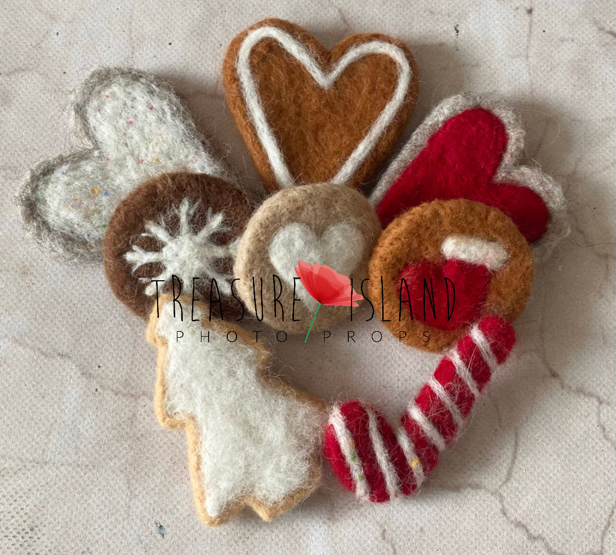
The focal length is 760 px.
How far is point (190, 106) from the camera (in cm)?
25.2
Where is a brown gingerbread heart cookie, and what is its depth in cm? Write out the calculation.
Location: (316, 102)
Edge pixels: (226, 91), (409, 113)
Apparent size = √((409 − 226)² + (113 − 91)²) = 184 px
Actual size ≈ 5.8 cm
Depth = focal length × actual size / apparent size = 760 × 5.8 / 184 = 24.0 cm
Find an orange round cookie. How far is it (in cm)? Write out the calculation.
Location: (453, 256)
Edge pixels: (372, 302), (525, 241)
Apparent size = √((525 − 372)² + (302 − 241)²) = 165 px
Actual size ≈ 4.9 cm
Depth = focal length × actual size / apparent size = 760 × 4.9 / 165 = 22.6 cm
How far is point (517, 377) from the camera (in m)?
0.24
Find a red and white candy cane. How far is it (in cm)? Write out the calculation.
Location: (419, 423)
Edge pixels: (344, 485), (513, 333)
Apparent size = √((513 − 344)² + (485 − 333)²) = 227 px
Actual size ≈ 6.7 cm
Depth = focal length × actual size / apparent size = 760 × 6.7 / 227 = 22.4 cm
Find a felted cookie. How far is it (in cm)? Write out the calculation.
Location: (234, 417)
Edge pixels: (163, 298), (287, 510)
Apparent size = √((287 − 163)² + (510 − 298)²) = 246 px
Actual size ≈ 7.2 cm
Depth = focal length × actual size / apparent size = 760 × 7.2 / 246 = 22.2 cm
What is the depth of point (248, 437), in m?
0.22
